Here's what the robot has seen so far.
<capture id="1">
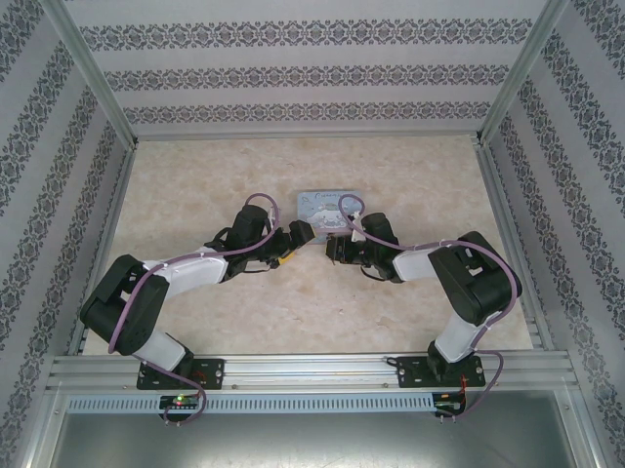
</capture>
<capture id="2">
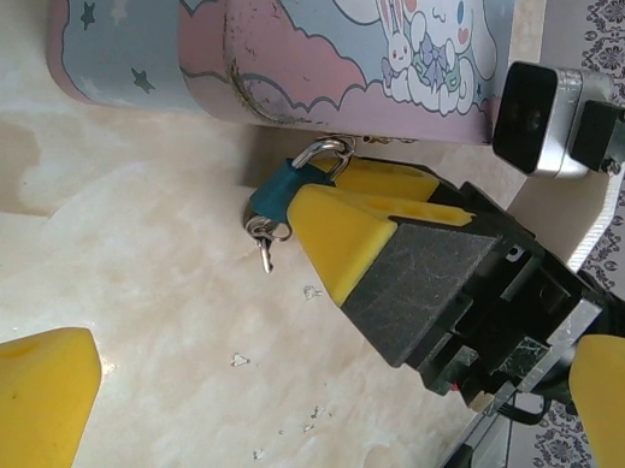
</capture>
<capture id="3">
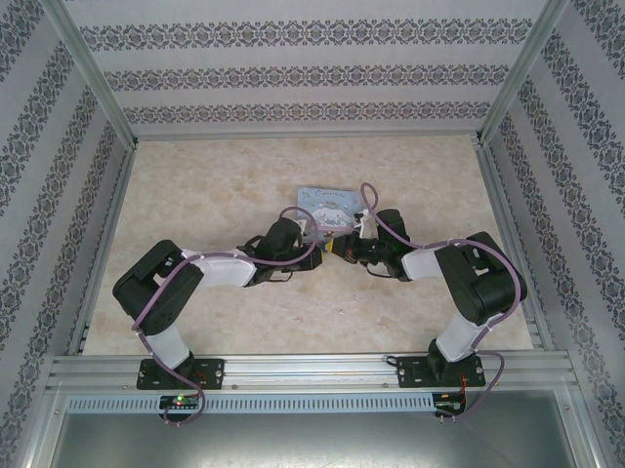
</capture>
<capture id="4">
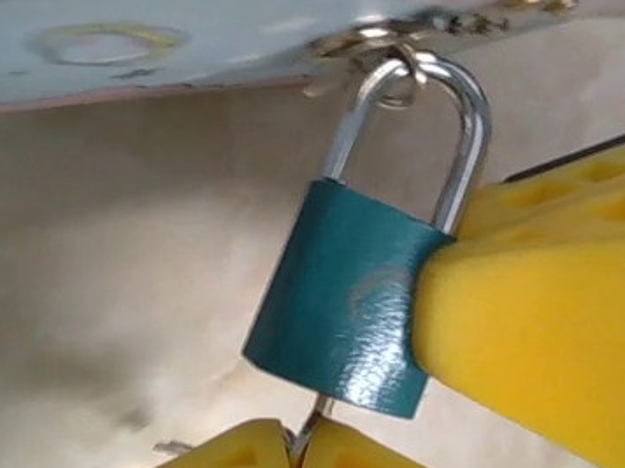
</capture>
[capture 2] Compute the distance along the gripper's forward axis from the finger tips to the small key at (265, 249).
102mm

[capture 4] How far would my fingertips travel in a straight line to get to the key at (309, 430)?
9mm

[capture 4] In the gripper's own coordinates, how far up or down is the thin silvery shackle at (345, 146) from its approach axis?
up 40mm

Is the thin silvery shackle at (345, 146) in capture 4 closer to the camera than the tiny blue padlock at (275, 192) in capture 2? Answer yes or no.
yes

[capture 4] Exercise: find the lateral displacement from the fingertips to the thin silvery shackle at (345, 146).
right 6mm

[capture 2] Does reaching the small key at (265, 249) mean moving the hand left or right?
left

